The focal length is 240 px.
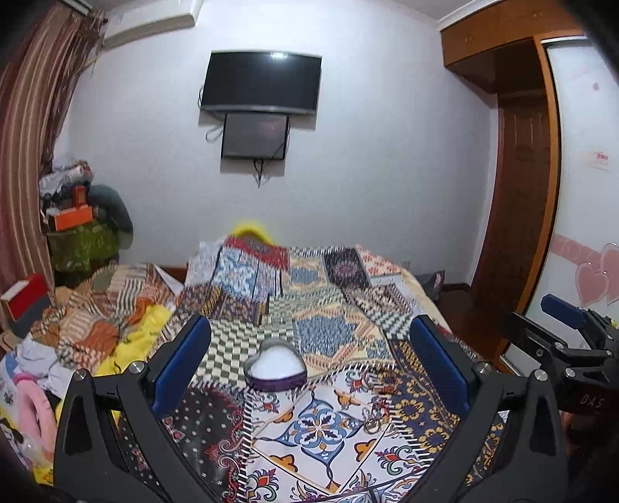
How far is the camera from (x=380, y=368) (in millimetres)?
342

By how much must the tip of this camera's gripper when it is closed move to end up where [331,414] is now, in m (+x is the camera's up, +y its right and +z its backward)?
(-0.179, 0.028, -0.122)

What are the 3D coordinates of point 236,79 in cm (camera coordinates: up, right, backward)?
(104.3, -45.4, -113.3)

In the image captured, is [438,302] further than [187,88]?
Yes

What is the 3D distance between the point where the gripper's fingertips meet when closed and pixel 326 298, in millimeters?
486

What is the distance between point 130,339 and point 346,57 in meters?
1.877

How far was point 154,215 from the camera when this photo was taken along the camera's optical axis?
4.514 ft

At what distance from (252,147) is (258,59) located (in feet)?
1.994

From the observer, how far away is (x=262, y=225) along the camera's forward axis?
1546 millimetres

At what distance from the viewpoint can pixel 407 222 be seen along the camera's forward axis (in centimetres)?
171.3

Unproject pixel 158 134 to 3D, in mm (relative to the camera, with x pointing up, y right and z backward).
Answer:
(762, -1005, -1207)

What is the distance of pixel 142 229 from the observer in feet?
4.547

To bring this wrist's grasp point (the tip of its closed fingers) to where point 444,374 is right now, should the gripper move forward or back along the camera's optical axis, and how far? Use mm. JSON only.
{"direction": "back", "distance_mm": 58}

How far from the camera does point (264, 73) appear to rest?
45.29 inches

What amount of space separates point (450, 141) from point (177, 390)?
2.112 m

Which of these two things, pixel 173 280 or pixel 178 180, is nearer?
pixel 173 280

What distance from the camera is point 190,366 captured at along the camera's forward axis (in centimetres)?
8.4

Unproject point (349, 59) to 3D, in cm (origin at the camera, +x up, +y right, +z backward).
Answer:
(131.3, 26.9, -124.5)

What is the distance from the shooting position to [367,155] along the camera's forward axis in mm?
1498

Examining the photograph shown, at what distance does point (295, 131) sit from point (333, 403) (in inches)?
57.69

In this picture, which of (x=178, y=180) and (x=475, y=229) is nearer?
(x=178, y=180)

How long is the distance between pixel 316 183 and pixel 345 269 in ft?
2.660

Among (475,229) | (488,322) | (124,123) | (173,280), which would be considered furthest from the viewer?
(475,229)

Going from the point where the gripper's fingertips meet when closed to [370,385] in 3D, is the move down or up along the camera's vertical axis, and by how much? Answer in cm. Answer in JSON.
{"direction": "down", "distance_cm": 16.9}

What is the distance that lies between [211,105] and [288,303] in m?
1.272

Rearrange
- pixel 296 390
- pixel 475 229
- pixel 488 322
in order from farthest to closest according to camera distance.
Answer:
pixel 475 229, pixel 488 322, pixel 296 390

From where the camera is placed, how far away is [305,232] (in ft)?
5.290
